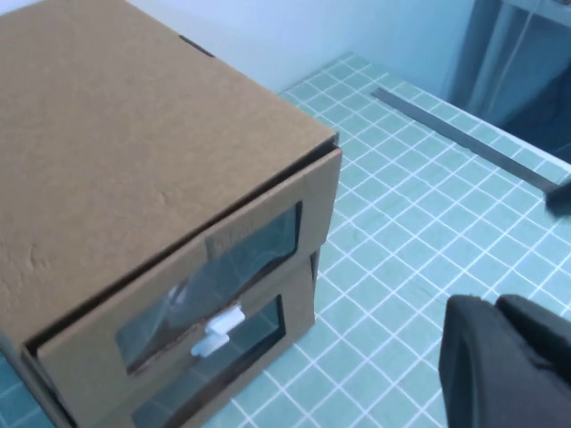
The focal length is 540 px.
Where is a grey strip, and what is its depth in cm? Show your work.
Position in the image: (460, 139)
Edge pixels: (375, 90), (554, 190)
Size in pixels = √((554 - 375)² + (190 - 90)²) = 205 px
Actual size ≈ 34.3 cm
Distance = focal length · actual size / size in pixels = 540 · 34.3 / 205 = 90.4 cm
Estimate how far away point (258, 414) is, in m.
0.58
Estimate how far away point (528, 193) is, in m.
0.80
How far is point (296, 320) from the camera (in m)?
0.61
